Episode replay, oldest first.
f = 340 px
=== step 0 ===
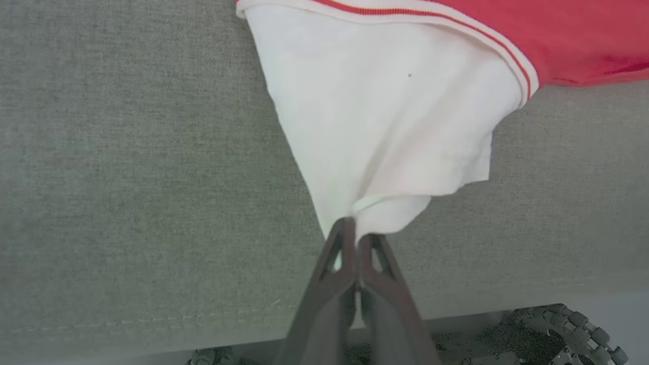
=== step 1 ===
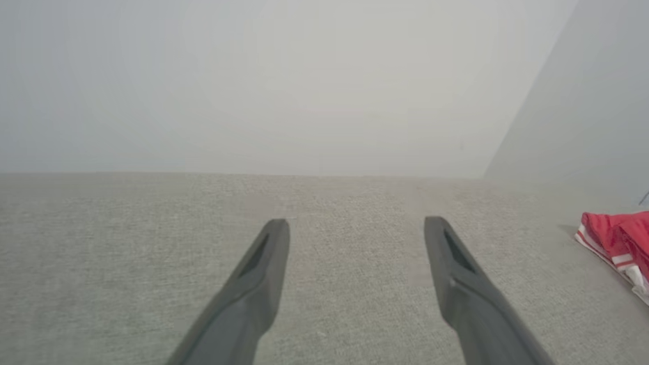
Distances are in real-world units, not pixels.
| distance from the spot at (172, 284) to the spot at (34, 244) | 0.085m. |
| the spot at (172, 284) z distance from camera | 0.195m. |
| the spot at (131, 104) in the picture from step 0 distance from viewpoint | 0.158m. |
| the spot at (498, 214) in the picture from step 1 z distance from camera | 0.299m. |
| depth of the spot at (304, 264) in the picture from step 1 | 0.218m. |
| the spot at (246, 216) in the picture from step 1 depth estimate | 0.248m. |
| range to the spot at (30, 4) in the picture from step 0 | 0.151m. |
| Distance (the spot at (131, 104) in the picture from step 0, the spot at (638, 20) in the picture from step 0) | 0.306m. |
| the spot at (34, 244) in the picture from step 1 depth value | 0.206m. |
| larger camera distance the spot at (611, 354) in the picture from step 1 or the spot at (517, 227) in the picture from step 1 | The spot at (517, 227) in the picture from step 1. |
